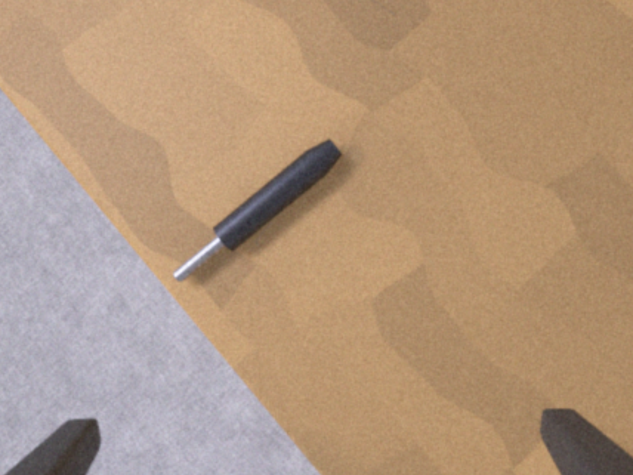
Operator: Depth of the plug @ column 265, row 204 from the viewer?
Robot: About 0.147 metres.
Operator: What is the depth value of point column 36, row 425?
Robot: About 0.874 metres.
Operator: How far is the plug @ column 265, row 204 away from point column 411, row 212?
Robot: About 0.042 metres.
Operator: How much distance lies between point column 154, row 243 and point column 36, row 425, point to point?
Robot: About 0.882 metres.
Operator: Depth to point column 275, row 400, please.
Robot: About 0.153 metres.
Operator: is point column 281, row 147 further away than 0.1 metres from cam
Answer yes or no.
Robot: Yes.
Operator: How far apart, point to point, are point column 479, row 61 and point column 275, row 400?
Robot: About 0.113 metres.
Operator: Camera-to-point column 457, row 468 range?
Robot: About 0.146 metres.
